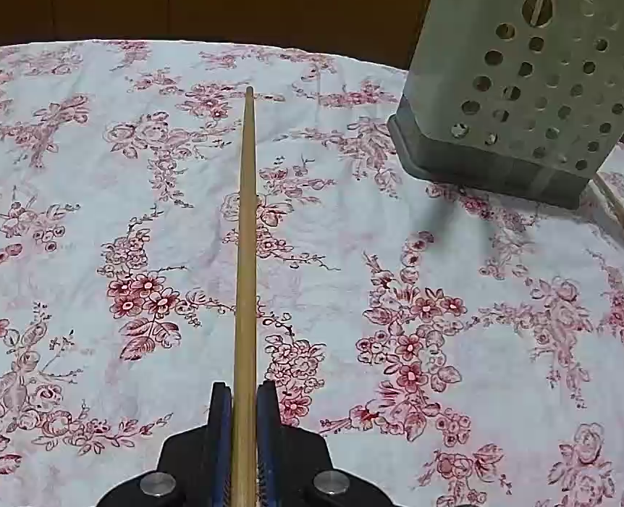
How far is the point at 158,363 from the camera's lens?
13.0 cm

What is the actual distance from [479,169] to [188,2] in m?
1.235

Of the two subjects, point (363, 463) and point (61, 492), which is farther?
point (363, 463)

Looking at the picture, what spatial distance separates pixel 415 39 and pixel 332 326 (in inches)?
54.48

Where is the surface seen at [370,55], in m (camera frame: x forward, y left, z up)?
(1.337, -0.206, 0.635)

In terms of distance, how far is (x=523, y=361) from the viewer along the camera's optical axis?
162 mm

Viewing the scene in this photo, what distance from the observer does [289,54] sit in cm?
30.3

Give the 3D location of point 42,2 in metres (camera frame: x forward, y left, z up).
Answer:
(1.041, 0.793, 0.808)

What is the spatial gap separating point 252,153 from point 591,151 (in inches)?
7.72

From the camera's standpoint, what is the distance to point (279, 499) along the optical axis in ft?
0.227

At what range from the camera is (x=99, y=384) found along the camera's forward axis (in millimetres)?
120

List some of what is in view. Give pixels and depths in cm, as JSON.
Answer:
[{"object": "holder", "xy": [535, 89], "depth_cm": 19.1}]

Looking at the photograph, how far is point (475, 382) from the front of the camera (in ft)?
0.495

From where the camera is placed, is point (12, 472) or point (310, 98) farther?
point (310, 98)

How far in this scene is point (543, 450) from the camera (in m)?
0.137

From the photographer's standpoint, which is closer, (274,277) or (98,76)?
(274,277)

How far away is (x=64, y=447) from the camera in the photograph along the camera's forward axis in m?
0.104

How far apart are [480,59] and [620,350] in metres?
0.151
